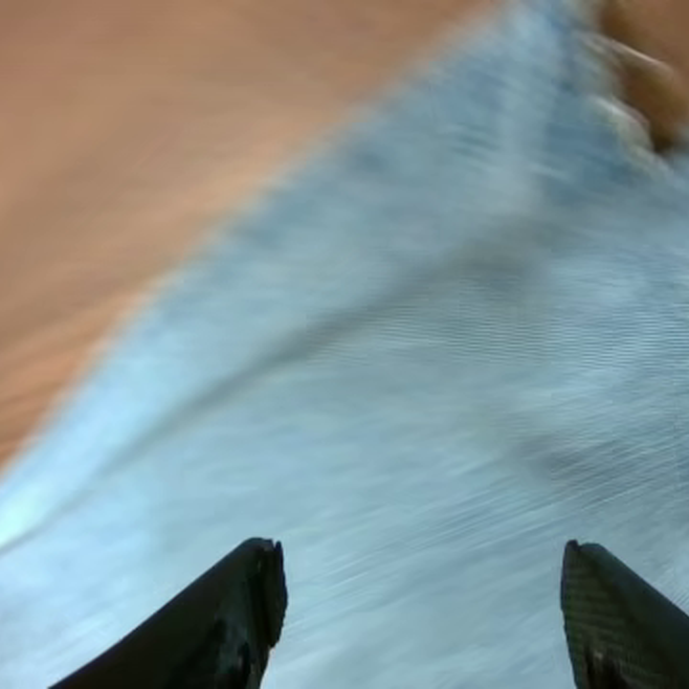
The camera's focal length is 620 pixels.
In the gripper's forward direction, the gap from the tips to the denim measures 6.6 centimeters.
